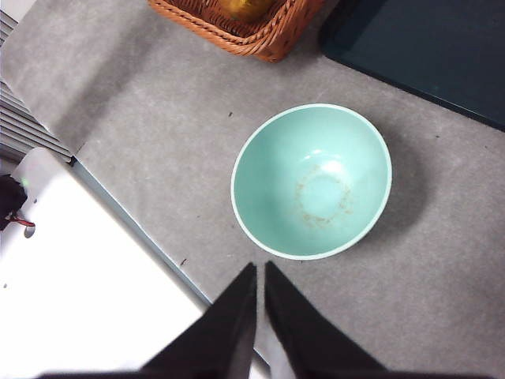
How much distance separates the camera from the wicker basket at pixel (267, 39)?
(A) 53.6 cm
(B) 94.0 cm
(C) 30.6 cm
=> (C)
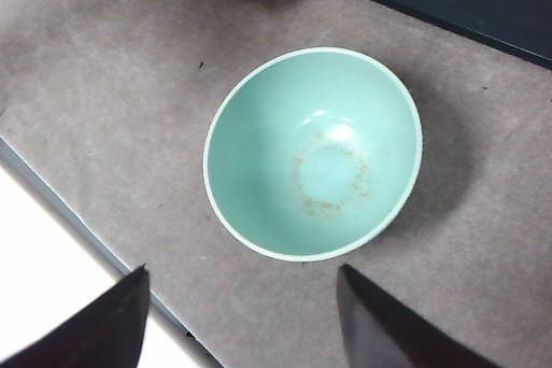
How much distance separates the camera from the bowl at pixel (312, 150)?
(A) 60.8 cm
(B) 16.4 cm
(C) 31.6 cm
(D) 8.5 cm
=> (C)
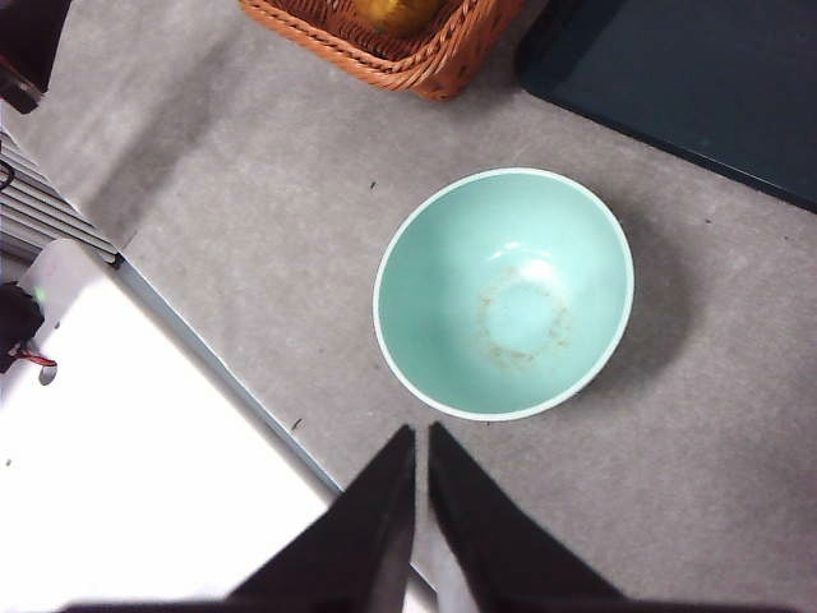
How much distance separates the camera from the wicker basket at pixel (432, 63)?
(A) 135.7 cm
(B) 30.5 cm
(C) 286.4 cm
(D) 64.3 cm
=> (B)
